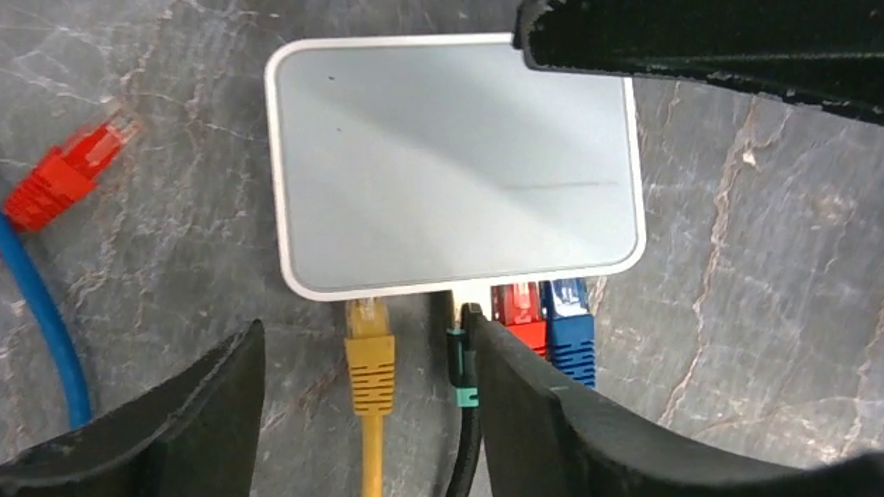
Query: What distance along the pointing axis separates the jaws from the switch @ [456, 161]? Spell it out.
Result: Five centimetres
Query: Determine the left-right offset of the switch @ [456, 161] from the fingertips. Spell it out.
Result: Two centimetres right
